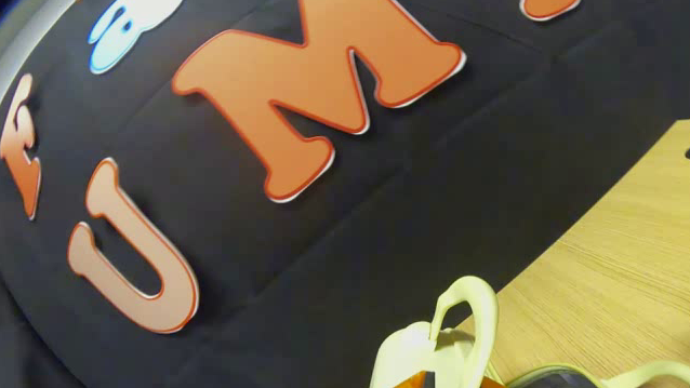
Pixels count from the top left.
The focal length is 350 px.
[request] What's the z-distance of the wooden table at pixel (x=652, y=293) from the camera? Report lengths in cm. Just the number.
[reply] 27.8
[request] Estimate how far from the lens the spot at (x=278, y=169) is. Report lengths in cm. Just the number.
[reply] 51.8
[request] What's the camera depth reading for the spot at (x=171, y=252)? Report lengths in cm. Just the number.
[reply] 55.0
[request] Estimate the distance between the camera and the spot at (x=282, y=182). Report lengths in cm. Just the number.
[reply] 52.0
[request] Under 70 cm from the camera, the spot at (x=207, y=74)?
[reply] Yes
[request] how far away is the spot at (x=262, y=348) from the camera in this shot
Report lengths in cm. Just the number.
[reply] 57.9
